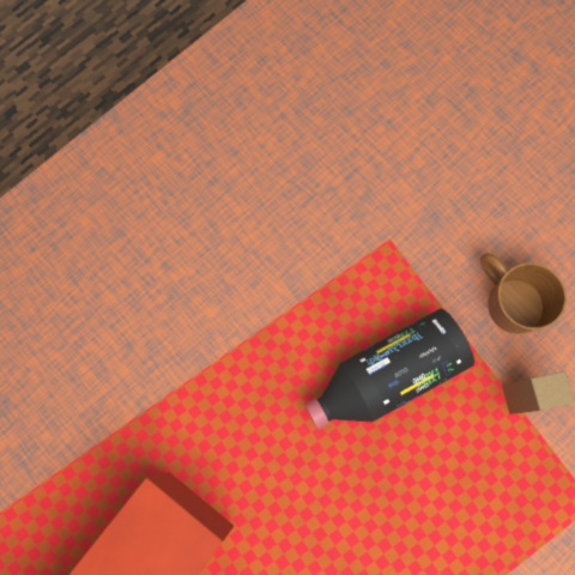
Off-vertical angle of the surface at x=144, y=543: 90 deg
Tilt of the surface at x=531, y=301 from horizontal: 0 deg
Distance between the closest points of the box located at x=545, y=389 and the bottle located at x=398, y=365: 42 millimeters
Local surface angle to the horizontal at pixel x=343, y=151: 0 deg
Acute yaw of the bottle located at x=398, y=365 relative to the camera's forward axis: 65 deg
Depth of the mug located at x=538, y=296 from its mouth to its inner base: 55 millimeters
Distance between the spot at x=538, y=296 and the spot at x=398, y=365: 199 millimeters
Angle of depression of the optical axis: 78 deg
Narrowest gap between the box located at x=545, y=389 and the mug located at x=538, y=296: 46 millimeters
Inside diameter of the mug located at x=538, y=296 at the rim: 66 millimeters
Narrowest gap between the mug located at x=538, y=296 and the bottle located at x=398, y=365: 51 millimeters
